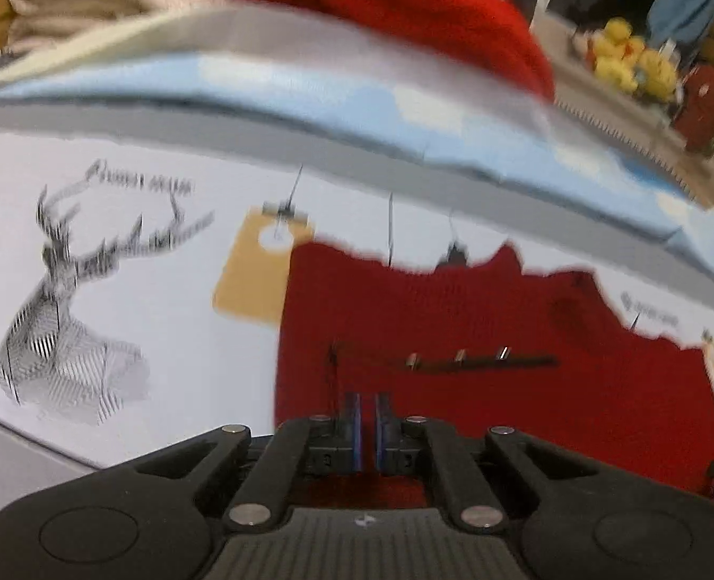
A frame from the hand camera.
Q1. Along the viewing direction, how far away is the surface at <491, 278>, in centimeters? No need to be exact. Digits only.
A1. 32

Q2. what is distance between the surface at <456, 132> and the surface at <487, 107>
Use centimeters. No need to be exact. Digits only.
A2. 11

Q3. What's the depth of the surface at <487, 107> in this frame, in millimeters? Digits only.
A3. 594

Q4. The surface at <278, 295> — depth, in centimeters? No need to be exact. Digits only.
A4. 29

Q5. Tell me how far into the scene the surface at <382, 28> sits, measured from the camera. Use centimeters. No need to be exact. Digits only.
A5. 52

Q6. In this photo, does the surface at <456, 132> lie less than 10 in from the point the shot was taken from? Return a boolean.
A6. False

